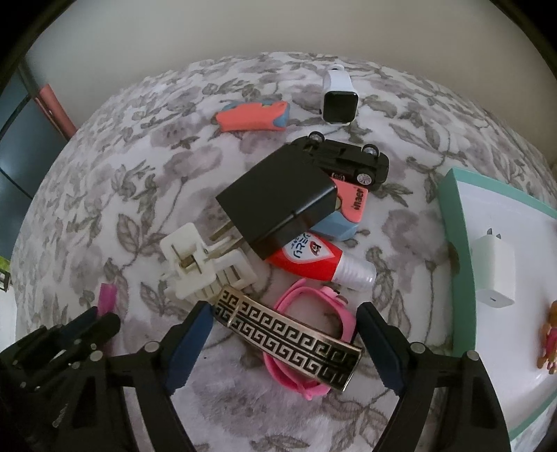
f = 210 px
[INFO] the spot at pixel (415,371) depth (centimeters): 5.5
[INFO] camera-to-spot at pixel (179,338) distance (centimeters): 7.3
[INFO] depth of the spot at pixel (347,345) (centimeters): 8.3
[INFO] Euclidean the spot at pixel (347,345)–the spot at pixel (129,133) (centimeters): 37.7
